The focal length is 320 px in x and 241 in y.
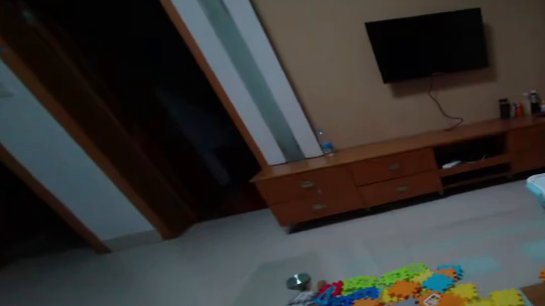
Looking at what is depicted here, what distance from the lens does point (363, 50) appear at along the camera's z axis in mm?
2088

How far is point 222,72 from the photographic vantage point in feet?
7.244

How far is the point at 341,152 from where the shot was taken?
2310 mm

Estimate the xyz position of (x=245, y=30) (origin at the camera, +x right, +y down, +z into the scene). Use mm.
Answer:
(-90, -823, 2090)

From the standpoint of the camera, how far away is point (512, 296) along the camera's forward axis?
1.245 ft

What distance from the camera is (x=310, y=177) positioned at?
6.535 feet

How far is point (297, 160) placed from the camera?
7.912 ft

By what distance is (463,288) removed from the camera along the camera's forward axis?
445 mm

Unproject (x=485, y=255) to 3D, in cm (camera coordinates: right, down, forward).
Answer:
(67.4, 45.7, 89.5)

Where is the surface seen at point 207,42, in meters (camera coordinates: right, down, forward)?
(-0.268, -0.726, 2.147)

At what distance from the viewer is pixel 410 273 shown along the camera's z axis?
55.5 cm

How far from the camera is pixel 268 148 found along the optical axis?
7.896 feet
